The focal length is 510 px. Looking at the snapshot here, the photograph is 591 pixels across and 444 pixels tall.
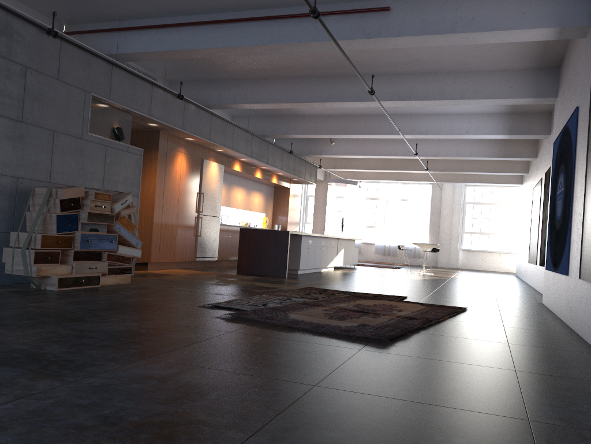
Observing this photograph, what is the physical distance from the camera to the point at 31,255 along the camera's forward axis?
232 inches

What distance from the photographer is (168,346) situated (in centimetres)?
354

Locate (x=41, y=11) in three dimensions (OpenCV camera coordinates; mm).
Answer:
(-4176, -3348, 7744)

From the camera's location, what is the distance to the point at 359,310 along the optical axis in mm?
5887

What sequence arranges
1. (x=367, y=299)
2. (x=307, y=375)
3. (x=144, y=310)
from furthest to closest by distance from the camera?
(x=367, y=299)
(x=144, y=310)
(x=307, y=375)

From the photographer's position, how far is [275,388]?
273 cm

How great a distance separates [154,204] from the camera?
986 centimetres

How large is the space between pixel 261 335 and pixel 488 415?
210 centimetres

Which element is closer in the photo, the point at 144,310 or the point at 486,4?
the point at 144,310

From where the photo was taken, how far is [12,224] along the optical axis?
20.9 feet

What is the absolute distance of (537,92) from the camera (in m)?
8.69

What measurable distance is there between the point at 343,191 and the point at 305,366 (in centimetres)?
2164

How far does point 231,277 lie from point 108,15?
4.76 metres

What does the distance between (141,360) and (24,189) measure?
4.49 meters

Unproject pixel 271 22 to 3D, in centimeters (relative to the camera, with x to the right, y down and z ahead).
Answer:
(-64, -292, 710)

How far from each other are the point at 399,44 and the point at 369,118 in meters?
5.78

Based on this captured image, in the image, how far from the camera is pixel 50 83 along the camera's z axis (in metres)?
6.78

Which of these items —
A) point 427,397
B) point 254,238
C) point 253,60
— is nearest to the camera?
point 427,397

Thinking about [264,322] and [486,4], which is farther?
[486,4]

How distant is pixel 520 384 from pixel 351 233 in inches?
833

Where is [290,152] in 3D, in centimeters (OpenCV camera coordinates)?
(-79, -233, 1478)

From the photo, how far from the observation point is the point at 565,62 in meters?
7.88

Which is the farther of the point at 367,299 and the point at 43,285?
the point at 367,299
